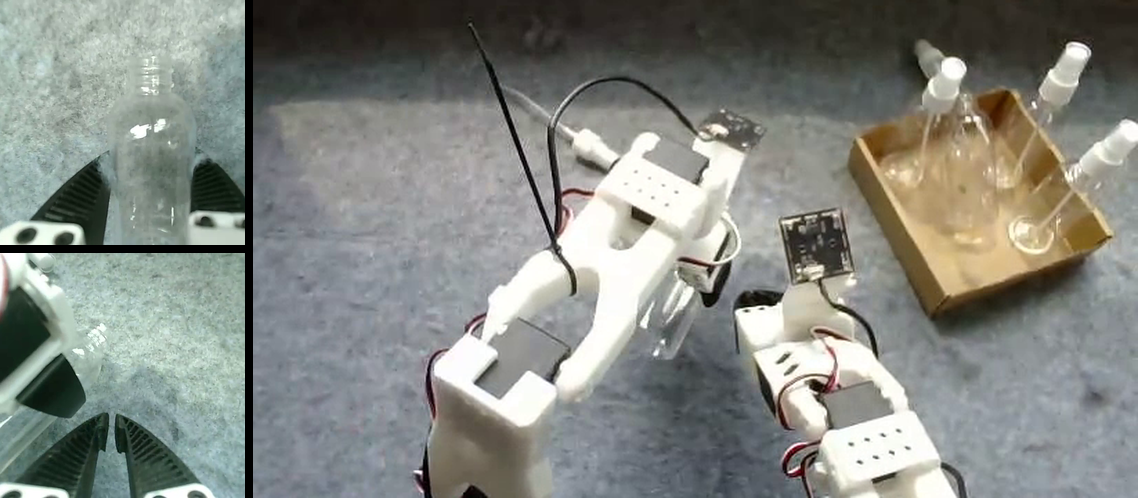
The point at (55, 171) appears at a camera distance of 17 centimeters.
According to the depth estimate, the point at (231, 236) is 7 centimeters from the camera.
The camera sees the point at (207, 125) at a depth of 14 centimeters.
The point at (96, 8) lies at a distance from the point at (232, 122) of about 10 centimeters.
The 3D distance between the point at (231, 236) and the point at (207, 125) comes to 8 centimeters.
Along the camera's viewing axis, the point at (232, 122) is 14 centimeters out.
